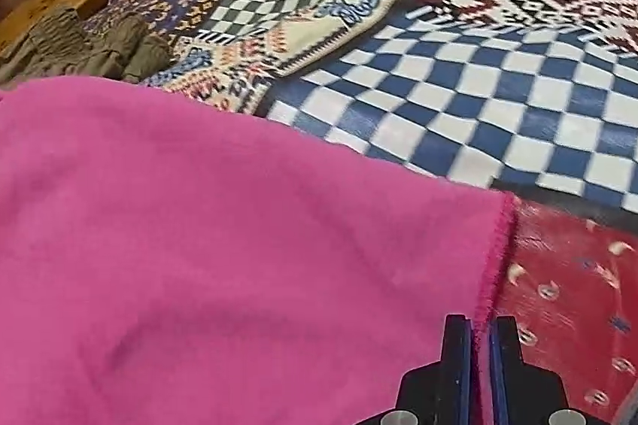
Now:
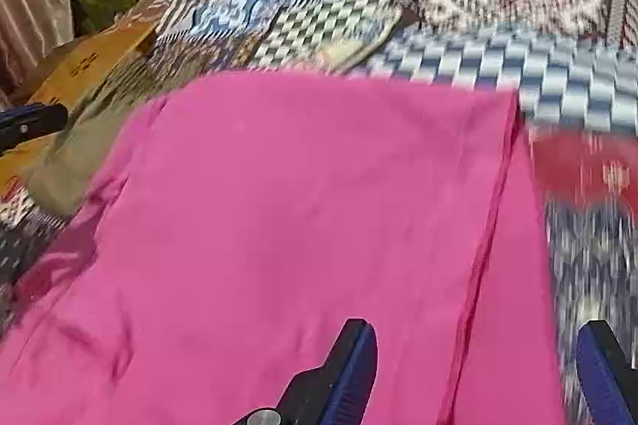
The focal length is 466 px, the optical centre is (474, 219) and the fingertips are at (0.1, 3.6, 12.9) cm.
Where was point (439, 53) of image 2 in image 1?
[462, 56]
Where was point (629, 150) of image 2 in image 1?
out of view
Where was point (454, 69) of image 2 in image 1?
[488, 89]
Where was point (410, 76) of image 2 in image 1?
[411, 87]
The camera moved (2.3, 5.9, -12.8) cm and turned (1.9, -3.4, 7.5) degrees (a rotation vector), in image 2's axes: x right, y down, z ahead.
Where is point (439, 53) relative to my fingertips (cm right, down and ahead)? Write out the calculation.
In image 1: (462, 56)
Lens distortion: small
Without the rotation = (462, 56) rotated by (-1.9, 3.4, -7.5) degrees = (470, 74)
Disparity in x = 470 - 439 = 31 px
Pixels from centre = 470 - 474 = -4 px
Depth = (focal length * move right - pixels from centre * move ahead) / disparity = (466 * 2.3 - (-4) * (-12.8)) / 31 = (1071.8 - 51.2) / 31 = 1020.6 / 31 = 32.9 cm
Right of the camera ~ -2.6 cm
Down from the camera ~ -12.3 cm
Offset = (right, down, depth) - fingertips = (-2.6, -12.3, 32.9) - (0.1, 3.6, 12.9) = (-2.7, -15.9, 20.0) cm
Is that point where the fingertips would close? no
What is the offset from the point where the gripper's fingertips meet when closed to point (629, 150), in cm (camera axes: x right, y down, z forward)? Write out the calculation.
In image 1: out of view, so can't triangulate
Estimated depth ~ 26.3 cm
Right of the camera ~ 9.2 cm
Down from the camera ~ -4.1 cm
Offset = (right, down, depth) - fingertips = (9.2, -4.1, 26.3) - (0.1, 3.6, 12.9) = (9.1, -7.7, 13.4) cm
Is that point where the fingertips would close? no
